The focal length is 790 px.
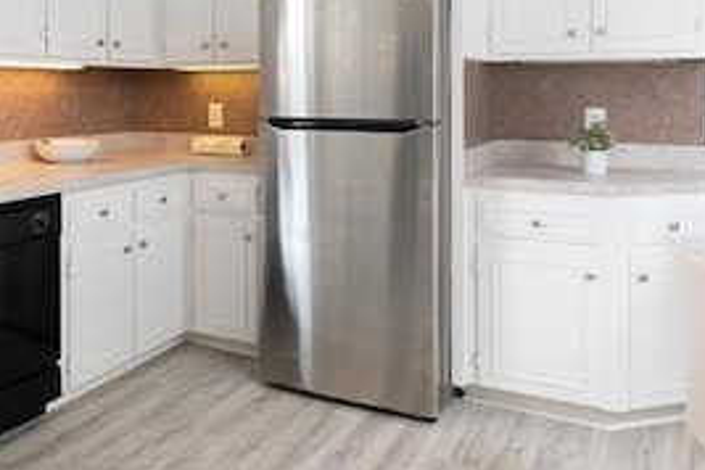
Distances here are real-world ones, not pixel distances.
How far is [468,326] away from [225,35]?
5.75 ft

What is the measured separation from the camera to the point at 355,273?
10.7 feet

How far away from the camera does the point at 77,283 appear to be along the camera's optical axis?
3.09 m

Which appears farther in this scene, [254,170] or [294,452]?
[254,170]

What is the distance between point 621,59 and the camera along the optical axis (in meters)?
3.39

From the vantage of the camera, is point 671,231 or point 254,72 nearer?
point 671,231

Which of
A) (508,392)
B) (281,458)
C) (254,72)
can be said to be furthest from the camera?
(254,72)

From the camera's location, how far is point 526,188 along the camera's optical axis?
323 cm

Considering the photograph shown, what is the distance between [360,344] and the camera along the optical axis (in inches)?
130

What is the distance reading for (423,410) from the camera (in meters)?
3.25

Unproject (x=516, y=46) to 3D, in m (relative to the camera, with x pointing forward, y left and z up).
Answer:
(3.45, -0.70, 0.83)

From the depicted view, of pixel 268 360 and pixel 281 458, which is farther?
pixel 268 360

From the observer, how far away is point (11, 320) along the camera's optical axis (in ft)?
9.08

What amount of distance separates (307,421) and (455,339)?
689mm

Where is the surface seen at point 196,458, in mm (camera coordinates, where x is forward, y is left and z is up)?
(2820, 550, -751)

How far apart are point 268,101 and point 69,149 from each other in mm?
971

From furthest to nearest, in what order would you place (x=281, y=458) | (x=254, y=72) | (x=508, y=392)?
1. (x=254, y=72)
2. (x=508, y=392)
3. (x=281, y=458)

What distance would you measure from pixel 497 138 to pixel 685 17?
3.27ft

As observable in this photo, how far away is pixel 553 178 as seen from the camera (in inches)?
130

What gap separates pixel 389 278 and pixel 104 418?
1.23 metres

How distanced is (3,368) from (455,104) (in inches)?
76.8

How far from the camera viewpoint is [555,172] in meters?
3.50

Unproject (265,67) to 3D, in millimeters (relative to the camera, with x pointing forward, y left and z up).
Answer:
(3274, 375, 716)
